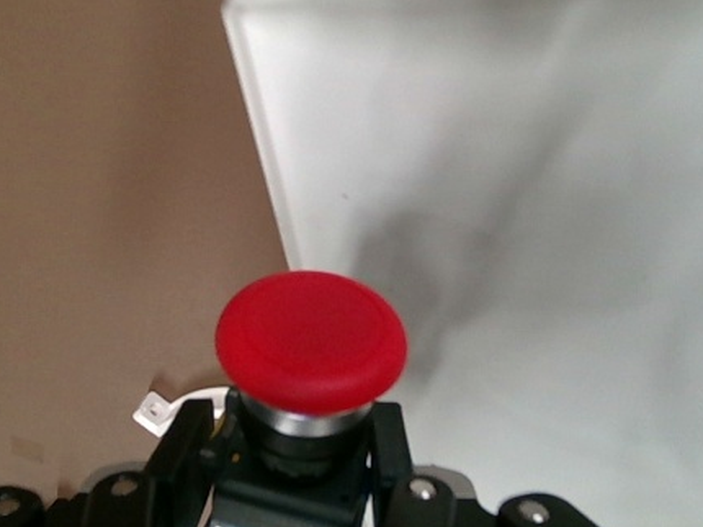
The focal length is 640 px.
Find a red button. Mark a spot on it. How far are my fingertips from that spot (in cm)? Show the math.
Where the fingertips would meet: pixel (294, 439), depth ≈ 16.4 cm
Red button: pixel (311, 344), depth ≈ 12.6 cm
Ahead = object depth - fingertip depth = 12.6 - 16.4 = -3.8 cm
Right of the fingertips ≈ 0.6 cm
Down from the fingertips ≈ -3.3 cm
Distance = sqrt(ahead^2 + right^2 + down^2) = sqrt((-3.8)^2 + 0.6^2 + (-3.3)^2) = 5.1 cm
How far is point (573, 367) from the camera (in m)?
0.245
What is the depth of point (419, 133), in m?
0.218
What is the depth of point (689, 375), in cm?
23.8
